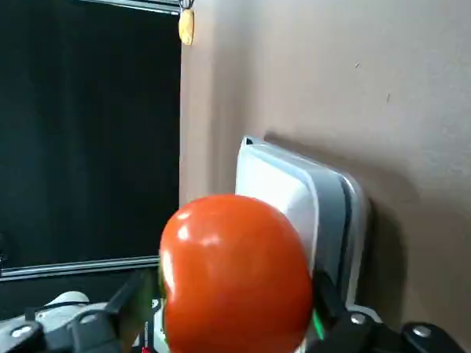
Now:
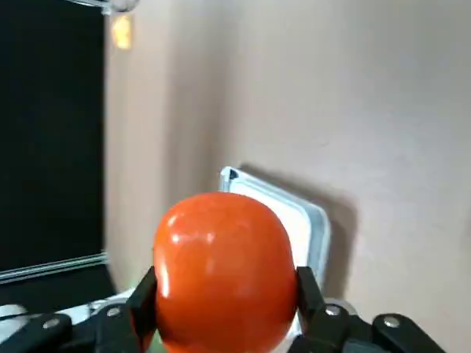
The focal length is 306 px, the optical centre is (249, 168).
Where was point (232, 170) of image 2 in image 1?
[248, 139]
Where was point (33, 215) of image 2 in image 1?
[114, 211]
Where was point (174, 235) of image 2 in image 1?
moved
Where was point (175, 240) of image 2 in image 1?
moved
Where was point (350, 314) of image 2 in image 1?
on the gripper
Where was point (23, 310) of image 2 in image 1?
[85, 299]
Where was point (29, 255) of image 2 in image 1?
[110, 247]
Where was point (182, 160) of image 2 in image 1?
[220, 145]
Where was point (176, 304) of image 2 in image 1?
moved
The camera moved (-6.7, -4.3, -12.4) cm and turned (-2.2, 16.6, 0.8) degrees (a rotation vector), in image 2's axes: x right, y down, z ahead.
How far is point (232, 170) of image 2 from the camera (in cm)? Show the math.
In image 1: (248, 139)
Lens distortion: small
Corrected for the turn = (248, 139) rotated by (2.2, -16.6, -0.8) degrees = (156, 126)
Parallax in x = 156 − 232 = -76 px
Pixels from centre = 156 − 249 = -93 px
Depth = (focal length × move right − pixels from centre × move ahead) / parallax = (306 × (-6.7) − (-93) × (-12.4)) / (-76) = (-2050.2 − 1153.2) / (-76) = -3203.4 / (-76) = 42.1 cm
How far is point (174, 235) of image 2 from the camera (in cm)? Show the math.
In image 1: it moved, so can't triangulate
Depth ≈ 12.5 cm
